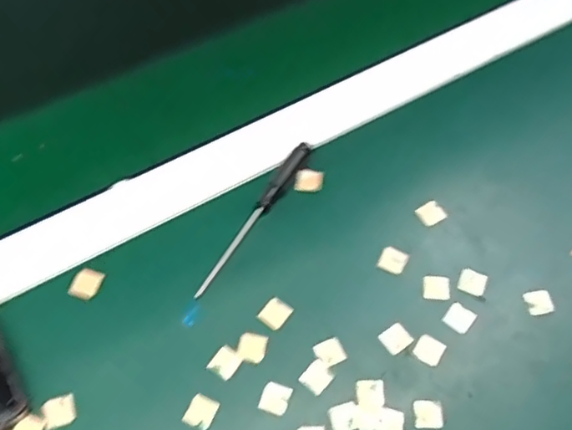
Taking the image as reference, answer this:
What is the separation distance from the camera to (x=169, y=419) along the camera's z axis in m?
0.356

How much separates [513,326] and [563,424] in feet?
0.211

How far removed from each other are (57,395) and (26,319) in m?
0.052

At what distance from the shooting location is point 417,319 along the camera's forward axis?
0.390 metres

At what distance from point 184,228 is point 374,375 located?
0.521 ft

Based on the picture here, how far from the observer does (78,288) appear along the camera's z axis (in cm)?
38.9

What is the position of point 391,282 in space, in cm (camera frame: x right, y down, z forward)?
(7.0, 4.5, 40.1)

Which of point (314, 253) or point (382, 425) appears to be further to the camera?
point (314, 253)

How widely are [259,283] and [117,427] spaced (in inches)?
4.79

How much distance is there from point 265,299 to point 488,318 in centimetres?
14.6

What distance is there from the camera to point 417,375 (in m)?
0.373

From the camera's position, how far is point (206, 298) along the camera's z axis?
39.0 centimetres

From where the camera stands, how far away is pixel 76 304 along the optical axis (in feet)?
1.267

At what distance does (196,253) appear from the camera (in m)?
0.407

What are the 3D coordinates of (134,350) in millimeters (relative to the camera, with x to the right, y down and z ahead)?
(-95, 85, 376)

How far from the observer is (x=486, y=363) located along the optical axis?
14.88 inches

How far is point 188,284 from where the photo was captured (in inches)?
15.65

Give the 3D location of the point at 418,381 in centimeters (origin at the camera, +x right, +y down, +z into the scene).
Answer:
(8.2, 10.3, 37.2)

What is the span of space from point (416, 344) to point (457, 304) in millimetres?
40

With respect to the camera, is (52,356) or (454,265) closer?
(52,356)

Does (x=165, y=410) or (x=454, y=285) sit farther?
(x=454, y=285)
